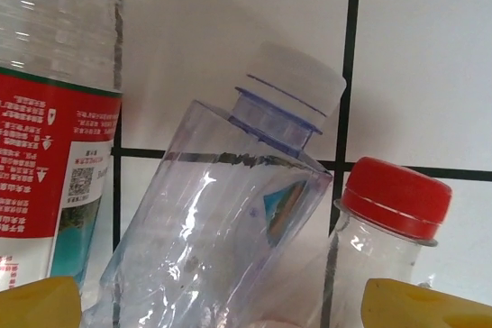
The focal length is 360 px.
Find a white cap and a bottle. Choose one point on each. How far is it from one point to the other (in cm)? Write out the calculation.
White cap: at (287, 77), depth: about 14.5 cm
Bottle: at (236, 186), depth: about 15.5 cm
Offset across the image: about 4.9 cm
Depth offset = 15.5 - 14.5 = 1.0 cm
Distance = sqrt(offset across the image^2 + depth offset^2) = sqrt(4.9^2 + 1.0^2) = 5.0 cm
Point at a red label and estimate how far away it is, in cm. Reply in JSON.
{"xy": [4, 126], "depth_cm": 10.6}
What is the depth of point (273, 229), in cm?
15.3
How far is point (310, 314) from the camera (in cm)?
15.4
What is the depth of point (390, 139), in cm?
14.0
